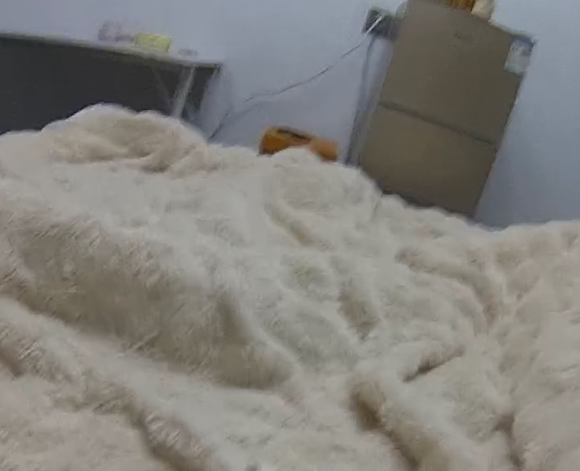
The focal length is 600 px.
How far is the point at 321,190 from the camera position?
108.5 cm

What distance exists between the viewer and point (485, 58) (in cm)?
163.4

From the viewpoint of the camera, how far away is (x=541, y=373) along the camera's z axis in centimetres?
52.5

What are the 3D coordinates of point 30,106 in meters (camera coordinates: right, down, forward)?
(-0.943, -0.527, 2.107)

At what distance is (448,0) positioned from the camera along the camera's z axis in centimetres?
165.4

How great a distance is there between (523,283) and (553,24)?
1.597 metres

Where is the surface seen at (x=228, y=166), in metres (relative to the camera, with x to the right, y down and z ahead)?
(-0.106, -0.124, 1.068)

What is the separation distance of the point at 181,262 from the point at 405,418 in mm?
219

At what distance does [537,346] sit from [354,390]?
0.241m

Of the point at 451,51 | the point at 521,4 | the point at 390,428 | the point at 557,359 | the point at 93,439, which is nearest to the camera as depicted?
the point at 93,439

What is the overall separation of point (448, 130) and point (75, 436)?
1.545 metres

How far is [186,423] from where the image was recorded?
34.3 cm

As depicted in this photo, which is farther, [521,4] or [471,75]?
[521,4]

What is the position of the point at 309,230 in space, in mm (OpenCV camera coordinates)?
(28, -7, 870)

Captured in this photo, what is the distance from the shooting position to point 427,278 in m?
0.777

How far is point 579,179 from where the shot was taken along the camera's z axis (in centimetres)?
210.7

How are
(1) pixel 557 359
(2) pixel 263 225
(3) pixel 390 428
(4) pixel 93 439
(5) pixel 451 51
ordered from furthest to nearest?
(5) pixel 451 51 → (2) pixel 263 225 → (1) pixel 557 359 → (3) pixel 390 428 → (4) pixel 93 439

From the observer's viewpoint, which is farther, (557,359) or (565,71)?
(565,71)

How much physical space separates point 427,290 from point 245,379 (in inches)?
10.65

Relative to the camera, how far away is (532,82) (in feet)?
6.692

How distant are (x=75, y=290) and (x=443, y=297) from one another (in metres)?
0.397

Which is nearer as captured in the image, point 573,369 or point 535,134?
point 573,369

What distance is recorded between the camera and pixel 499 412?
0.520 metres
